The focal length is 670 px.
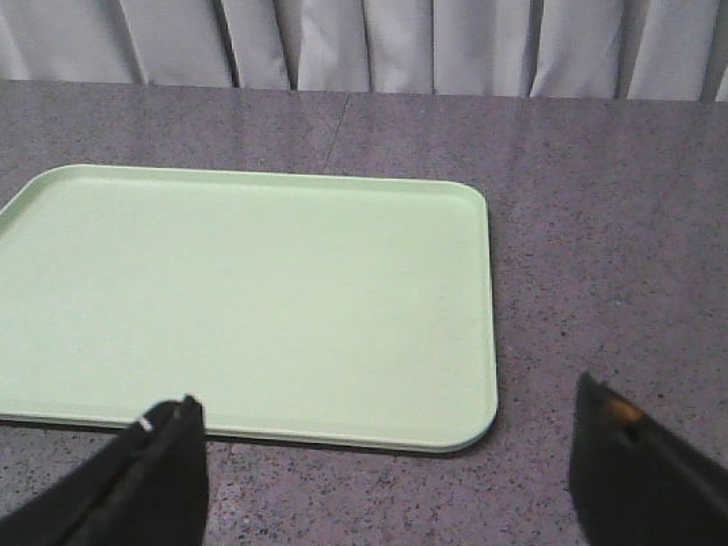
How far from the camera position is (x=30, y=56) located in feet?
2.494

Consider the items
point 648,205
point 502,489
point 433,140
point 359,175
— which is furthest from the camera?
point 433,140

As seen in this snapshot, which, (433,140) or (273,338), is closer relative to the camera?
(273,338)

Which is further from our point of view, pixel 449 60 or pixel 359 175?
pixel 449 60

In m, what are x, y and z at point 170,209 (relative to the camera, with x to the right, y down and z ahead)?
(-0.155, -0.051, 0.535)

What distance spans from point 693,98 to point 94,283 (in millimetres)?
603

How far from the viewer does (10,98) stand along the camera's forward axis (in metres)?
0.725

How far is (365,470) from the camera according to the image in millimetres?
349

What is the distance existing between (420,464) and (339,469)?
43 mm

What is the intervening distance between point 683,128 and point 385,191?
315 millimetres

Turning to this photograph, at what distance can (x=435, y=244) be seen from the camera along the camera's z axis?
19.56 inches

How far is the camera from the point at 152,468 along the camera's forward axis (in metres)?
0.093

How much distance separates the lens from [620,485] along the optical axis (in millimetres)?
95

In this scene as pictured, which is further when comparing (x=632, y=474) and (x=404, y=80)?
(x=404, y=80)

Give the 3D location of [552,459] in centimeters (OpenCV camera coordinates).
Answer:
(9.9, 9.8, 35.1)

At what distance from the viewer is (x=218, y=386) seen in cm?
39.1

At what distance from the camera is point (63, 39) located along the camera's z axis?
0.743m

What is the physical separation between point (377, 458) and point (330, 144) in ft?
1.170

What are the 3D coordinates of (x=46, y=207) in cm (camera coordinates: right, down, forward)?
(-25.5, -5.2, 54.3)

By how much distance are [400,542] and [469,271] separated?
20.7 cm

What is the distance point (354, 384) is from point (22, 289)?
9.63 inches

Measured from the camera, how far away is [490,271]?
0.454 meters

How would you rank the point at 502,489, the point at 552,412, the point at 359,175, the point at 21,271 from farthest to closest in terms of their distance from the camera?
the point at 359,175
the point at 21,271
the point at 552,412
the point at 502,489
